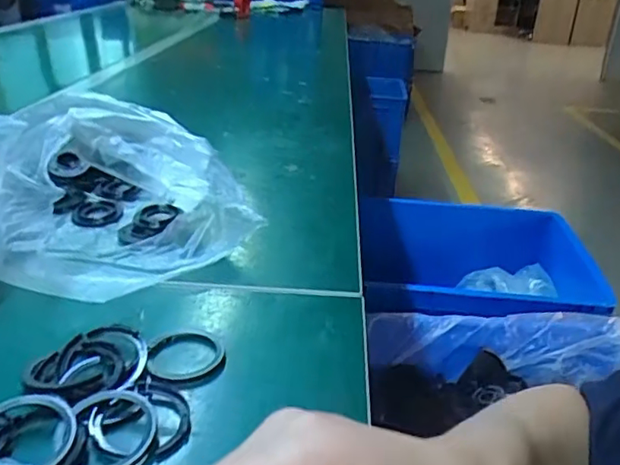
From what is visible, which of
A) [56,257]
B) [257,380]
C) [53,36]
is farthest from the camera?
[53,36]

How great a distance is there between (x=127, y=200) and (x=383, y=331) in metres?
0.487

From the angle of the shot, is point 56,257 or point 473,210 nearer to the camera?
point 56,257

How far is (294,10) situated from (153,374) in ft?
4.417

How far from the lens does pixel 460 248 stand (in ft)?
4.387

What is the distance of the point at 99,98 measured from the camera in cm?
52.5

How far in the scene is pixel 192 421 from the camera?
0.323 meters

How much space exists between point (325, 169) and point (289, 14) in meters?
0.995

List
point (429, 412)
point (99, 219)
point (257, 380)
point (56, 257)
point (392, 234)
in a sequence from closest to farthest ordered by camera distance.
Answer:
point (257, 380)
point (56, 257)
point (99, 219)
point (429, 412)
point (392, 234)

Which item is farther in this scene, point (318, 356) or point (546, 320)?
point (546, 320)

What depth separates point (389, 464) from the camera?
0.561 feet

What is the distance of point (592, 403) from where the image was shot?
1.143 feet

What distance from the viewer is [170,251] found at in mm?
477

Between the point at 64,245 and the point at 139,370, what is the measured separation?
18.0 centimetres

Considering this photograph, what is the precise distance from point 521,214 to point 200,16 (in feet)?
3.302

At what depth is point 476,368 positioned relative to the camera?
2.926 ft

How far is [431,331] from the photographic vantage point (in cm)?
90.1

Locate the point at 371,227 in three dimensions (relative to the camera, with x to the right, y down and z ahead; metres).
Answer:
(0.136, -0.011, 1.222)

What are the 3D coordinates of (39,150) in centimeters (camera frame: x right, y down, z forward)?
(-20.6, -6.2, 44.5)

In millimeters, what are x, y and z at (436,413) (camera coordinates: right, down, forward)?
(195, 280, 857)

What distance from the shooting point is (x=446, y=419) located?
2.786 ft

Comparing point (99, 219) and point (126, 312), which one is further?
point (99, 219)

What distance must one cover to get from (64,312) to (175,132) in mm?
179
